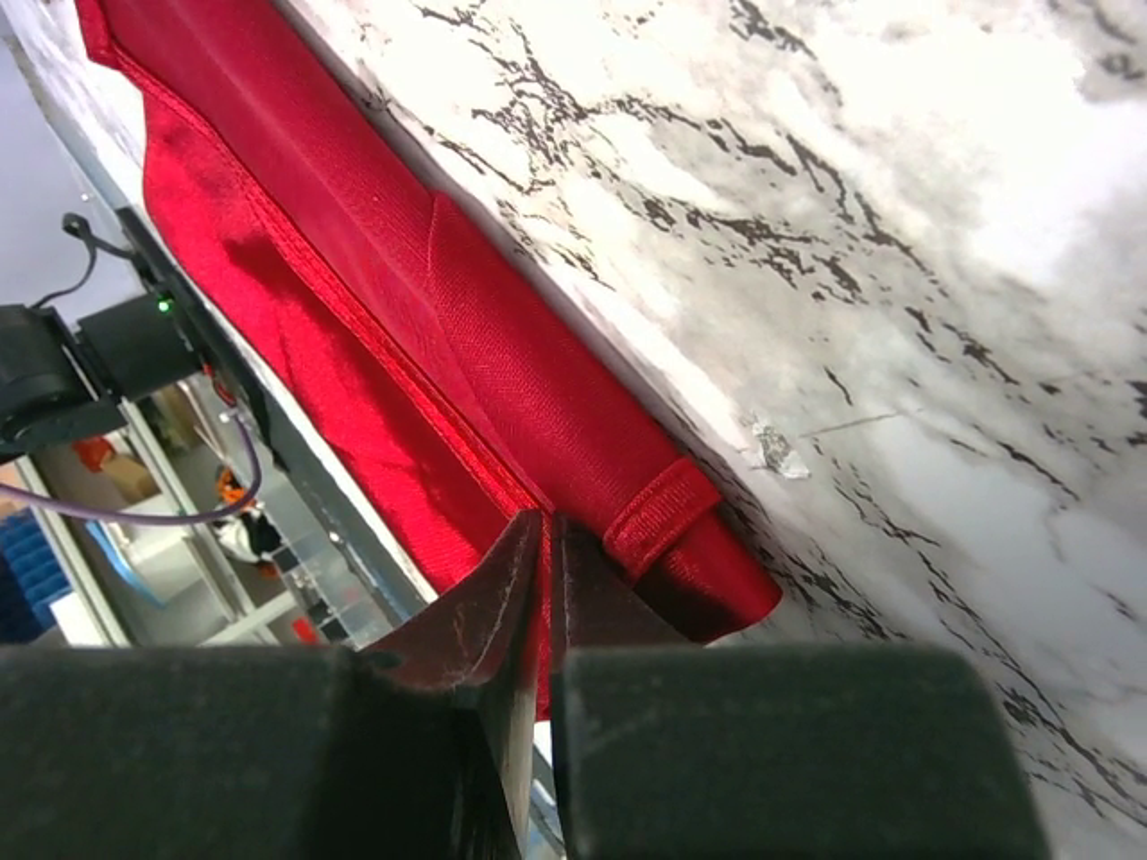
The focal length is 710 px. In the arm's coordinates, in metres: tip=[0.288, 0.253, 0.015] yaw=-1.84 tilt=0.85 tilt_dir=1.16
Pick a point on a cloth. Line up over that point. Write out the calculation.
Cloth: pixel (244, 178)
Going straight down, the gripper lands at: (571, 511)
Gap right in the picture ≈ -0.119 m
Gap up in the picture ≈ 0.039 m
Picture right, in the arm's axes = (cos(yaw), sin(yaw)) = (cos(-1.84), sin(-1.84)) = (-0.266, -0.964)
Picture up, in the arm's axes = (-sin(yaw), cos(yaw)) = (0.964, -0.266)
Move = gap right × picture right + gap up × picture up = -0.119 × (-0.266, -0.964) + 0.039 × (0.964, -0.266) = (0.069, 0.104) m
Target = tip + move = (0.288, 0.253) + (0.069, 0.104) = (0.357, 0.357) m
Length of the move = √(0.069² + 0.104²) = 0.125 m
Lined up before the move (within 0.02 m)? 0.125 ≥ 0.02, so no
